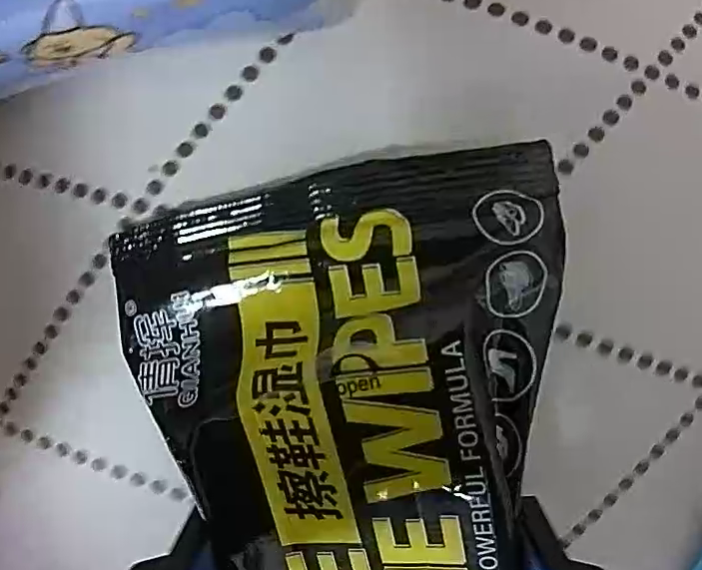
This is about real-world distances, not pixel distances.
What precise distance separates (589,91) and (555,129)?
0.040 feet

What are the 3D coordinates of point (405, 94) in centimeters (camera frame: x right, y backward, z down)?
(1.1, -12.5, -4.0)

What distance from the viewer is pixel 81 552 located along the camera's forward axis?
5.61 inches

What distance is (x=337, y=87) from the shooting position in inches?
4.97

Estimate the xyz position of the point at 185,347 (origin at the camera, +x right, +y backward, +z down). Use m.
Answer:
(-0.029, -0.104, 0.011)

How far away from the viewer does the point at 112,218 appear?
0.13 meters

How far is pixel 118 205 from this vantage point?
13.2 cm

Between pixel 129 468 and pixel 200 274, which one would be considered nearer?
pixel 200 274

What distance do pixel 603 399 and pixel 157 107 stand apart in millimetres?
120

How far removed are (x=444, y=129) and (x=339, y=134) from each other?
0.073 feet

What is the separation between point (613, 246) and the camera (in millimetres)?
126

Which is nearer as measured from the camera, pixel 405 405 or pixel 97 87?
pixel 405 405

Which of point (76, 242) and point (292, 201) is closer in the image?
point (292, 201)

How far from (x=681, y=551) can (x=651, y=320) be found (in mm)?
64

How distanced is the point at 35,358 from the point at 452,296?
0.10 m

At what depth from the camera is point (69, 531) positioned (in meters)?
0.14

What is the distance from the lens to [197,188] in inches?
5.12

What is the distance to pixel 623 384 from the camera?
129mm

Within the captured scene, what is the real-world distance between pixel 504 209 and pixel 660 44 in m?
0.06

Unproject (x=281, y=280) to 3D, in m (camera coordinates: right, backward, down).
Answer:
(-0.012, -0.103, -0.001)

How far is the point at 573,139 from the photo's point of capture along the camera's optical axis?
124 millimetres
